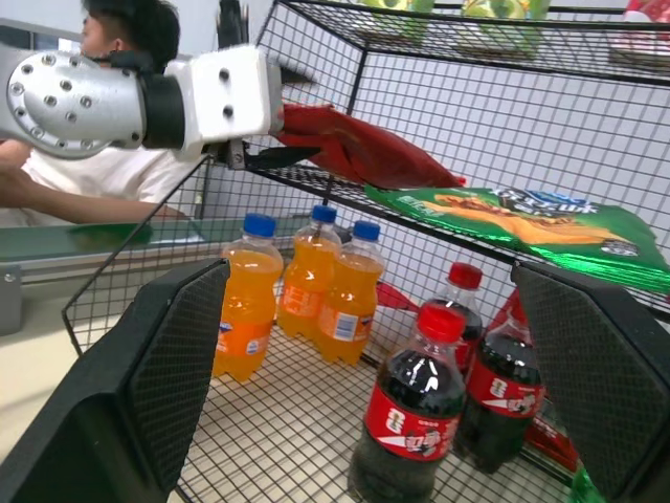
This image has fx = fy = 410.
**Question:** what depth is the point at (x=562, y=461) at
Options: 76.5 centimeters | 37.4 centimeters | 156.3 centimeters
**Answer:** 37.4 centimeters

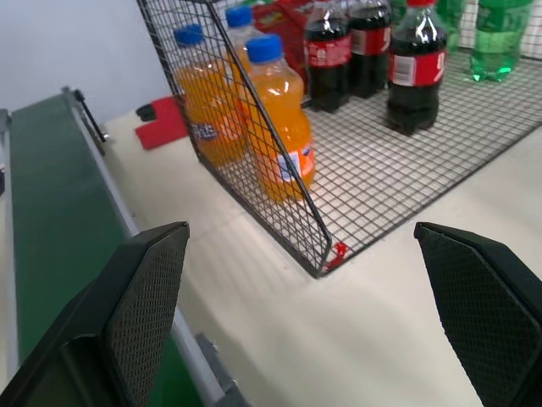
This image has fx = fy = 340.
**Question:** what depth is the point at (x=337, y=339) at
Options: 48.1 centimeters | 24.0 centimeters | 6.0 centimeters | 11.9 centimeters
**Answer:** 24.0 centimeters

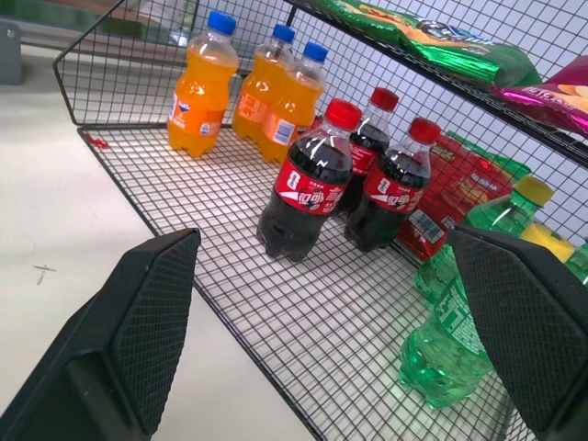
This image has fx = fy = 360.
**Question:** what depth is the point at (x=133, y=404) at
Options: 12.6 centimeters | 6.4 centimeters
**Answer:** 6.4 centimeters

